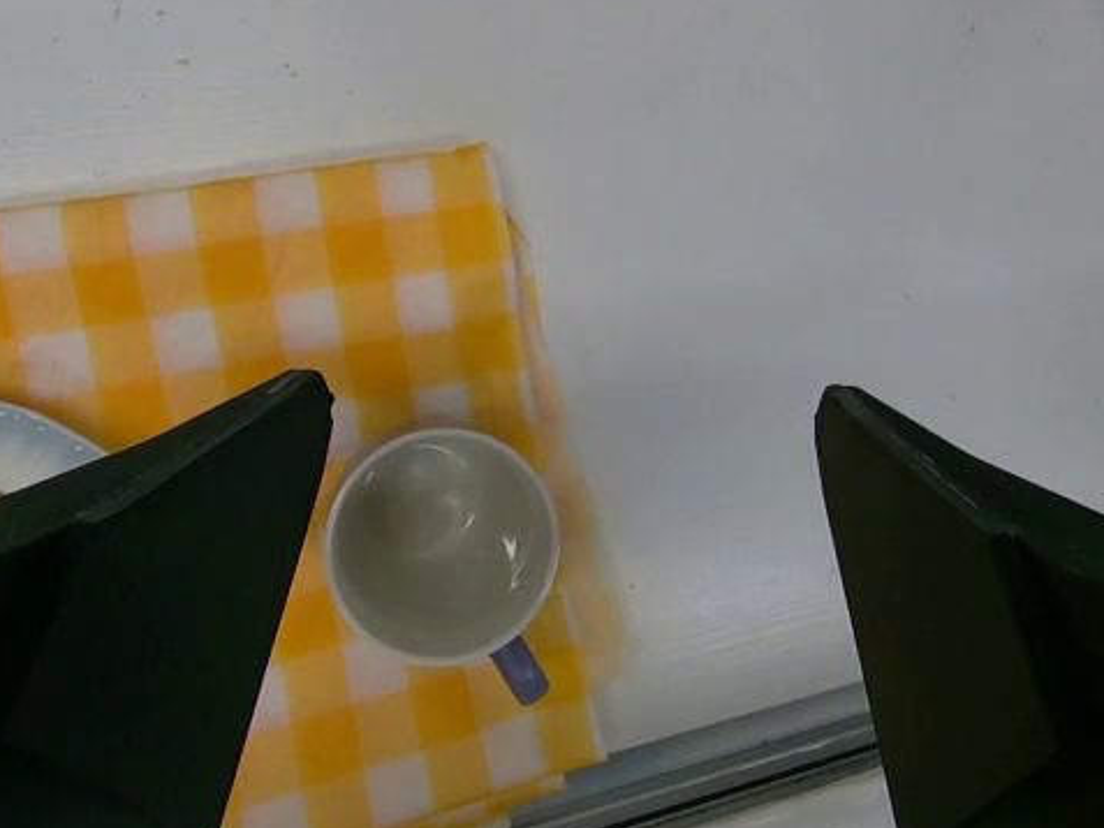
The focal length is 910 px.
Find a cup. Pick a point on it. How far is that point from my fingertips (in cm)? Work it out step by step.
Where the fingertips would meet: at (566, 397), depth ≈ 14.9 cm
Cup: at (443, 528), depth ≈ 37.1 cm
Ahead = object depth − fingertip depth = 37.1 − 14.9 = 22.2 cm
Right of the fingertips ≈ -6.0 cm
Down from the fingertips ≈ 7.9 cm
Distance = √(ahead² + right² + down²) = √(22.2² + (-6.0)² + 7.9²) = 24.3 cm
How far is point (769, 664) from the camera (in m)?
0.46
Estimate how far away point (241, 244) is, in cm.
37.5
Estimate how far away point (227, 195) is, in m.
0.37
